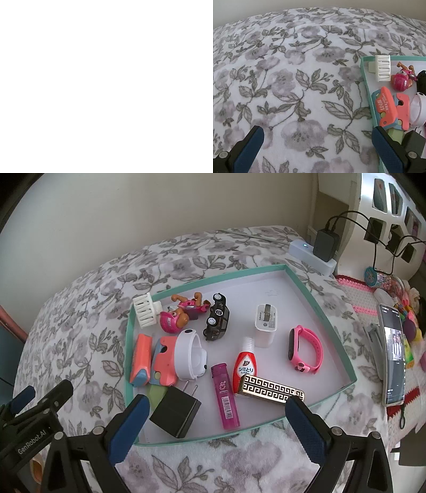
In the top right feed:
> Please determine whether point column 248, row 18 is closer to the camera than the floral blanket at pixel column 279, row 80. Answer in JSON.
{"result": false}
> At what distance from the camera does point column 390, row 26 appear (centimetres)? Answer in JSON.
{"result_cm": 36.1}
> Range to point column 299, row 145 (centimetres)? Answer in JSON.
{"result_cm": 20.2}
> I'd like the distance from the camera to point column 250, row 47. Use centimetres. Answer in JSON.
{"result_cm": 36.8}
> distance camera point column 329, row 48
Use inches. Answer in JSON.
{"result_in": 12.5}
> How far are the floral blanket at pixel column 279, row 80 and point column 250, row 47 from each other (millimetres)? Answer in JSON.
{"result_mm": 195}
